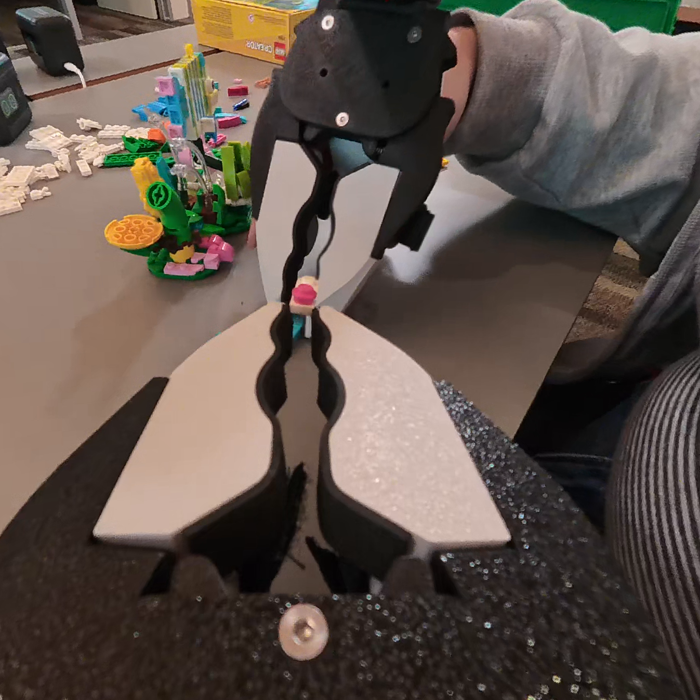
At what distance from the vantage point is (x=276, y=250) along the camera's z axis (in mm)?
210

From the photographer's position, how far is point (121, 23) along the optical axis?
3580 mm

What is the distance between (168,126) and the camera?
8.86 inches

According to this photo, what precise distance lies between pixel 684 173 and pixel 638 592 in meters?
0.23

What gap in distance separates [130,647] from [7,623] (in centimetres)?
1.9

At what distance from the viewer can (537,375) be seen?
0.755ft

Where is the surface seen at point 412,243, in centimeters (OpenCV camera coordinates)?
(3.1, -5.7, 22.6)

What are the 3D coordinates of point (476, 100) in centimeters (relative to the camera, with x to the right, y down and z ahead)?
(6.7, -13.7, 23.6)

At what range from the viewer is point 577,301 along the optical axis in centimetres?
27.5

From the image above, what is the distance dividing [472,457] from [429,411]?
0.01 metres

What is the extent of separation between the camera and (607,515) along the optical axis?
215 millimetres

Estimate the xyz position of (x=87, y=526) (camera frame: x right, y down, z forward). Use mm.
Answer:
(-41, 27, 60)

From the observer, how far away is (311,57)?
0.19 meters

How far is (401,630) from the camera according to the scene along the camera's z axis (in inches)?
2.03

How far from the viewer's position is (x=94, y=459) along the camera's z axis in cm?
7.0

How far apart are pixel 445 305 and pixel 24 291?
25.4 centimetres

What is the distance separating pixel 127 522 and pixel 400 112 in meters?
0.18

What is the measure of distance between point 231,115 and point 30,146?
192 millimetres
